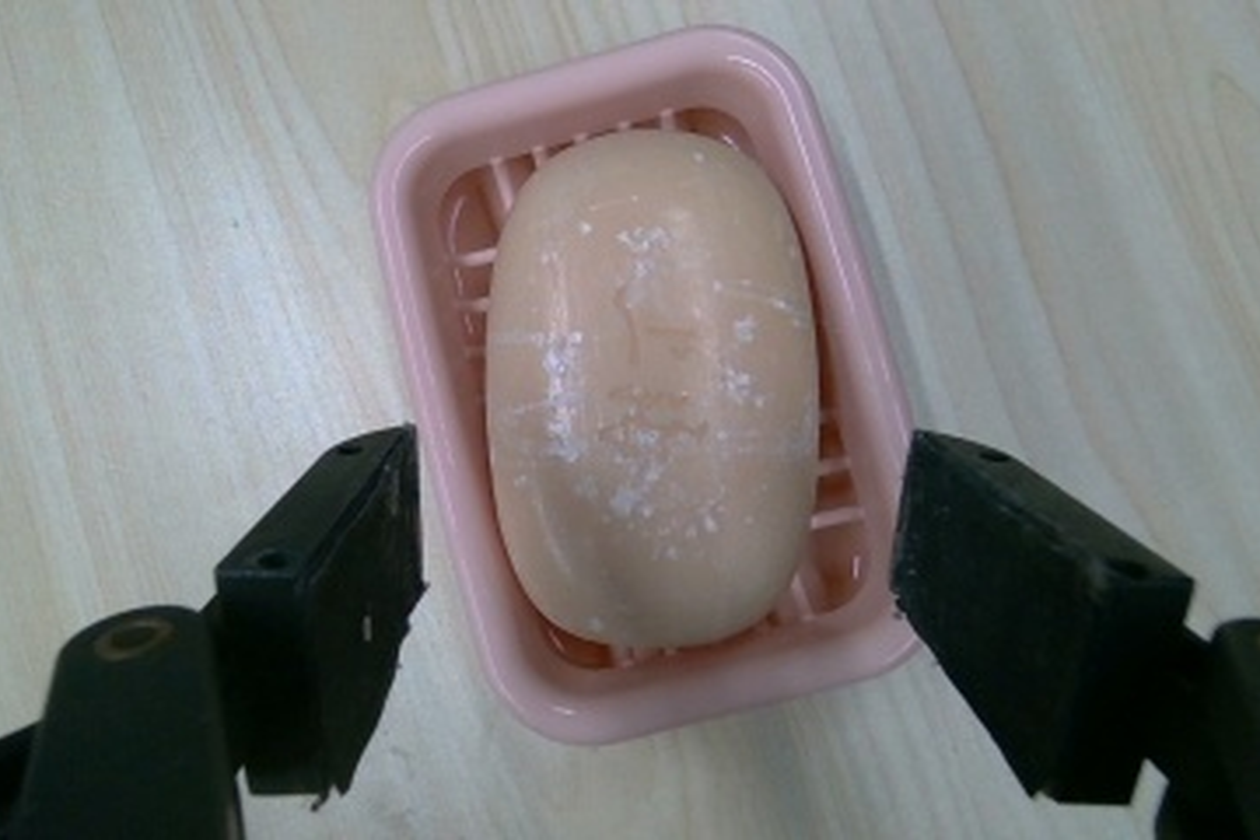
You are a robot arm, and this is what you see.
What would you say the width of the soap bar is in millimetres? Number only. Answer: 56
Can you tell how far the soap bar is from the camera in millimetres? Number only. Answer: 125
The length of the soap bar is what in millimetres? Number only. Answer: 90
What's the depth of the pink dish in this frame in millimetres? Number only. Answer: 142
